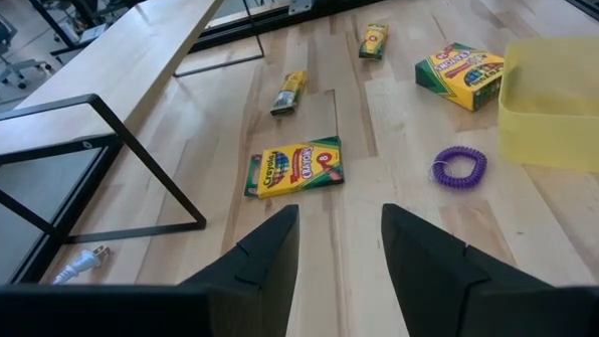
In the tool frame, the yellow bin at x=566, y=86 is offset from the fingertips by 10.5 inches to the right, 0.4 inches up and 10.4 inches forward.
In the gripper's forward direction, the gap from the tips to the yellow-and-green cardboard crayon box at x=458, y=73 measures 12.1 inches.
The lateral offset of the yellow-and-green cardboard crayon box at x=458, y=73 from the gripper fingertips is 6.5 inches to the right.
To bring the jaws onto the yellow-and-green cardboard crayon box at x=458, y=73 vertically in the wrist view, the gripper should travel 0.7 inches up.
